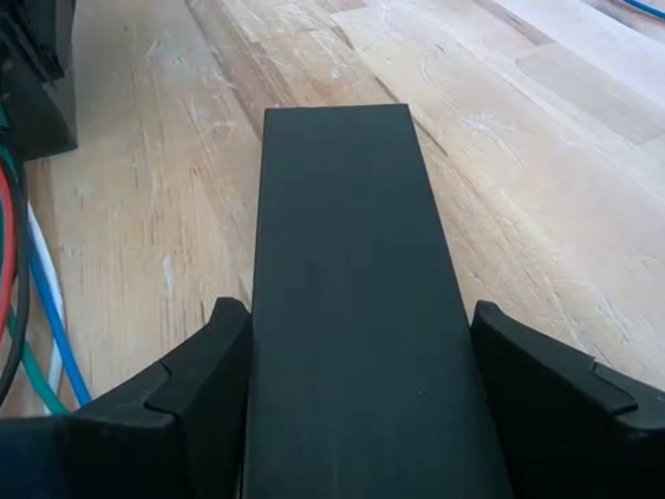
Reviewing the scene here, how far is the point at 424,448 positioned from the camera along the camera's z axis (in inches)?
3.09

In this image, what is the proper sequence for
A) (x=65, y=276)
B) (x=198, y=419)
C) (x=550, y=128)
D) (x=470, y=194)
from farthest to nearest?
(x=550, y=128) > (x=470, y=194) > (x=65, y=276) > (x=198, y=419)

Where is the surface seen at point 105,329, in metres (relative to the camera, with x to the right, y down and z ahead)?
(-0.052, 0.018, 0.102)

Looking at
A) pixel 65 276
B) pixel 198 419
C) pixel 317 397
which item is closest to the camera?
pixel 198 419

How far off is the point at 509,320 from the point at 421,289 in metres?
0.019

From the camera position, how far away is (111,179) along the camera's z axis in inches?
5.20

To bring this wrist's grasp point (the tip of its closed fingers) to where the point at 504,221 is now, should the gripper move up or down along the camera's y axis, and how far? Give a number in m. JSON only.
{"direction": "up", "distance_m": 0.027}

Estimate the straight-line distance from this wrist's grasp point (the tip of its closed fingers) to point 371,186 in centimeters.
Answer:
3.8

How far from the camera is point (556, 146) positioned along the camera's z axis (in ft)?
0.481

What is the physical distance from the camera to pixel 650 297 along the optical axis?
0.110m

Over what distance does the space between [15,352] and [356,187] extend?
0.088 metres

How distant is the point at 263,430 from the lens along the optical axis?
0.080 meters

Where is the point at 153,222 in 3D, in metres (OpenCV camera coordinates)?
(-0.049, -0.007, 0.122)

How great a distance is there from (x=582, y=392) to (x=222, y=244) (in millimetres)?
87

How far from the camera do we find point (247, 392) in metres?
0.088

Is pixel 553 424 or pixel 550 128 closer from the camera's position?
pixel 553 424

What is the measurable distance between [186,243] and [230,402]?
0.175 feet

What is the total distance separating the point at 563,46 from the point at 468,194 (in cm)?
10.9

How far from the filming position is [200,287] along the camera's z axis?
109 millimetres

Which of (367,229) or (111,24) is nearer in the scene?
(367,229)

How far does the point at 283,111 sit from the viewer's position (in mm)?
145

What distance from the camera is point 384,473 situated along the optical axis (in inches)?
2.98

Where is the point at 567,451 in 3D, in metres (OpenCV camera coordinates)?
(0.036, 0.031, 0.068)

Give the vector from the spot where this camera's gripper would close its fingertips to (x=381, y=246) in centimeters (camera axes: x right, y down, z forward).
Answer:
(0.2, -2.0, -0.1)

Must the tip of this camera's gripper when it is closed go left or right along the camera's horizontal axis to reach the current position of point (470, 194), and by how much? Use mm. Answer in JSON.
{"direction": "right", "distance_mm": 31}

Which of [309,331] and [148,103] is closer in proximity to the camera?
[309,331]

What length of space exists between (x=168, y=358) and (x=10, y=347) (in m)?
0.051
